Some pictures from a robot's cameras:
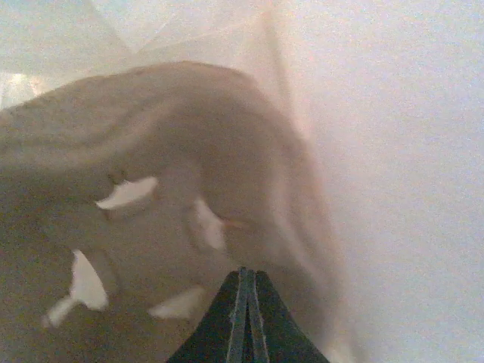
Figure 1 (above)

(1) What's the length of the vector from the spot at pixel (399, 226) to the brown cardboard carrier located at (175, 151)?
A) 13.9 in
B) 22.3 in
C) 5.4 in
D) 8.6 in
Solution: C
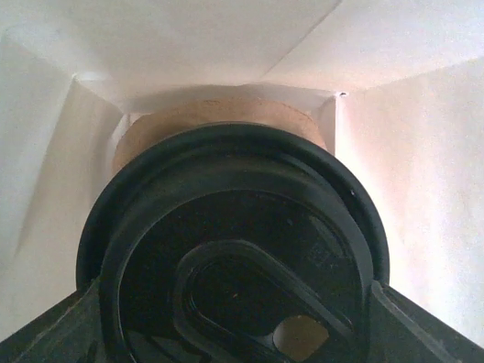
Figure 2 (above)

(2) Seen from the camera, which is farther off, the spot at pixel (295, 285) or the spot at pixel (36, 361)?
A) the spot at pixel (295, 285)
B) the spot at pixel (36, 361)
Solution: A
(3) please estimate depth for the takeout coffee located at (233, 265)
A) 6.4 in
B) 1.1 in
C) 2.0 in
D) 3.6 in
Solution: D
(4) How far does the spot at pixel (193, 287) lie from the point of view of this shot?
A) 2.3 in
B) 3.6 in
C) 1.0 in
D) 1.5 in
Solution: B
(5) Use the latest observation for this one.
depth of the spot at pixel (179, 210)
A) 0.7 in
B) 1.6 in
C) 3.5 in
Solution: C
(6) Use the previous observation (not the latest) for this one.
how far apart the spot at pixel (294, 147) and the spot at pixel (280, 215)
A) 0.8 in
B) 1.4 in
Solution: B
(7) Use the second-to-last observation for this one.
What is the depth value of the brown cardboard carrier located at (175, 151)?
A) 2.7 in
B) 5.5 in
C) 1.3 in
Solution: B
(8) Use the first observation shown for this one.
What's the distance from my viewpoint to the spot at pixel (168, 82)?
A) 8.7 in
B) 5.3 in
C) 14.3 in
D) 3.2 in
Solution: B
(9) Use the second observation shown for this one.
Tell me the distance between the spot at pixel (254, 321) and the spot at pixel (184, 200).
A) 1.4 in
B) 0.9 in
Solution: A
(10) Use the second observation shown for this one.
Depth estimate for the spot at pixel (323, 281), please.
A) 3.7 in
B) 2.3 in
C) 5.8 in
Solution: A
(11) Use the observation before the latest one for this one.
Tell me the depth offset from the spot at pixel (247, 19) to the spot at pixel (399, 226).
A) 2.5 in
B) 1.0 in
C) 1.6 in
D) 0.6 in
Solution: C
